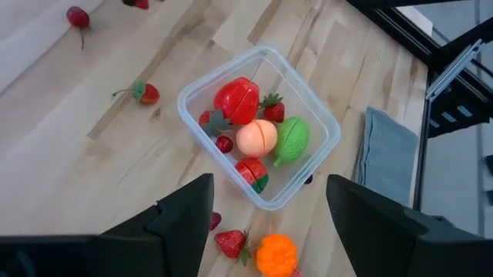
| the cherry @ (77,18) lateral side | left |
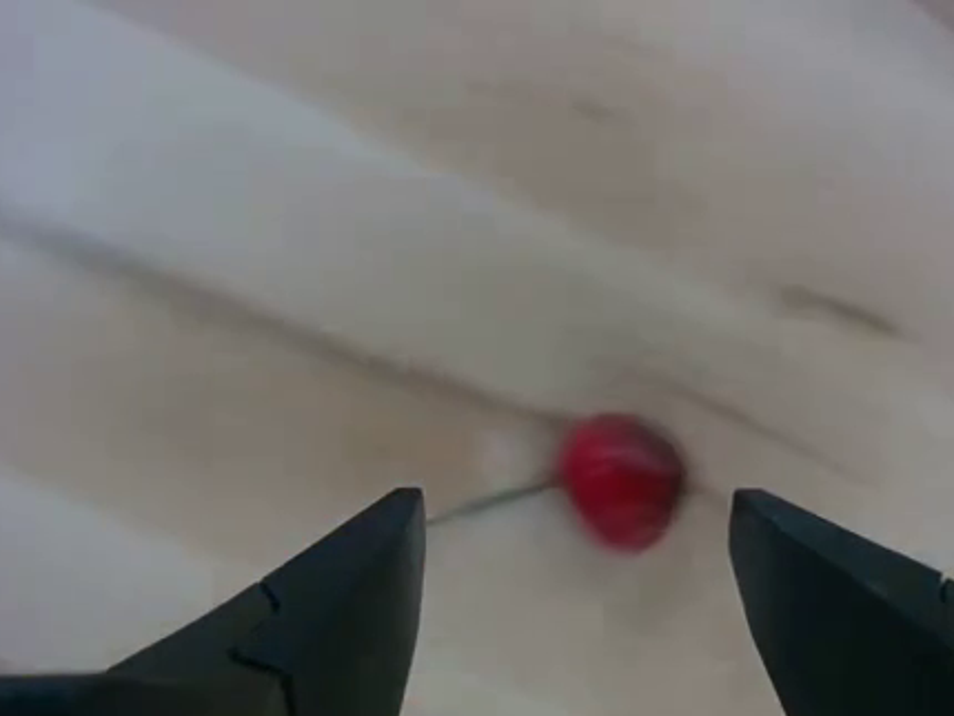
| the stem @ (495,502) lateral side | left |
